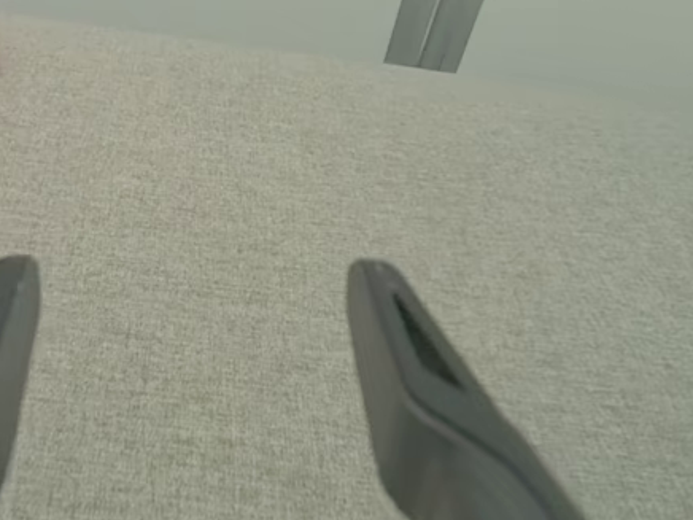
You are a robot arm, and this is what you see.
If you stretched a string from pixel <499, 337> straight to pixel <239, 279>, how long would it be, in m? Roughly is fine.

0.09

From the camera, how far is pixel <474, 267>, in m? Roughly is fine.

0.31

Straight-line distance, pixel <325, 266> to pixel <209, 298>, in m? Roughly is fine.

0.05

